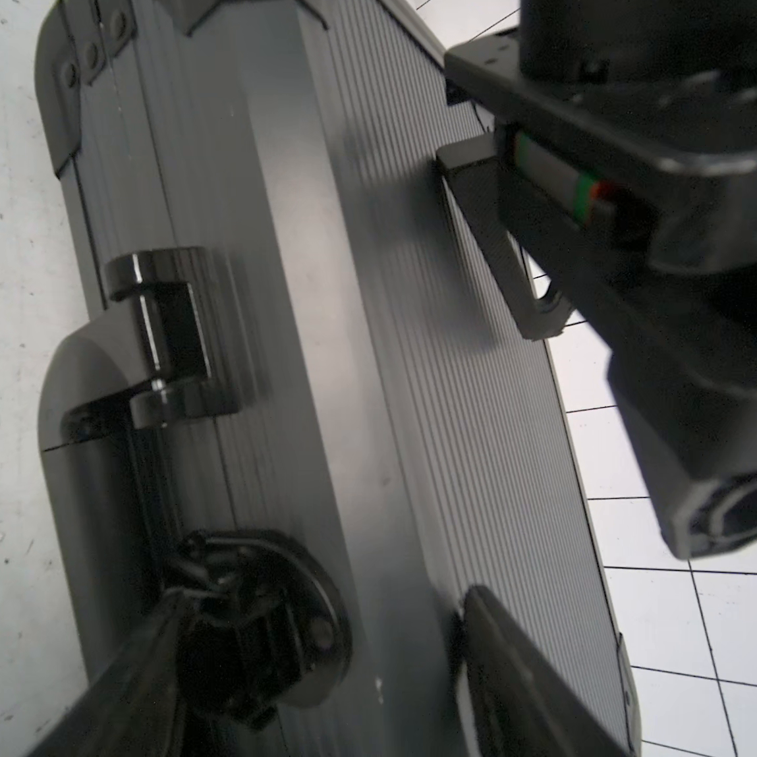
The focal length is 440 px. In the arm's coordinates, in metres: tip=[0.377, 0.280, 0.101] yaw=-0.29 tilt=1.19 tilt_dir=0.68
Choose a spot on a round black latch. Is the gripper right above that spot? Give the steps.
Round black latch: at (264, 616)
Going straight down, the gripper lands at: (351, 617)
Offset right in the picture ≈ -0.020 m
Offset up in the picture ≈ 0.002 m
Picture right, in the arm's axes = (cos(yaw), sin(yaw)) = (cos(-0.29), sin(-0.29)) = (0.958, -0.286)
Picture up, in the arm's axes = (-sin(yaw), cos(yaw)) = (0.286, 0.958)
Move = offset right · picture right + offset up · picture up = -0.020 · (0.958, -0.286) + 0.002 · (0.286, 0.958) = (-0.019, 0.008) m
Goal = tip + move = (0.377, 0.280) + (-0.019, 0.008) = (0.358, 0.288) m
Length of the move = √((-0.019)² + 0.008²) = 0.021 m
Lined up (within 0.02 m)? 0.021 ≥ 0.02, so no
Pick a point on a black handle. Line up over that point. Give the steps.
Black handle: at (153, 329)
Going straight down, the gripper lands at: (351, 617)
Offset right in the picture ≈ -0.045 m
Offset up in the picture ≈ 0.052 m
Picture right, in the arm's axes = (cos(yaw), sin(yaw)) = (cos(-0.29), sin(-0.29)) = (0.958, -0.286)
Picture up, in the arm's axes = (-sin(yaw), cos(yaw)) = (0.286, 0.958)
Move = offset right · picture right + offset up · picture up = -0.045 · (0.958, -0.286) + 0.052 · (0.286, 0.958) = (-0.028, 0.063) m
Goal = tip + move = (0.377, 0.280) + (-0.028, 0.063) = (0.349, 0.343) m
Length of the move = √((-0.028)² + 0.063²) = 0.069 m
Already lined up (within 0.02 m)? 0.069 ≥ 0.02, so no
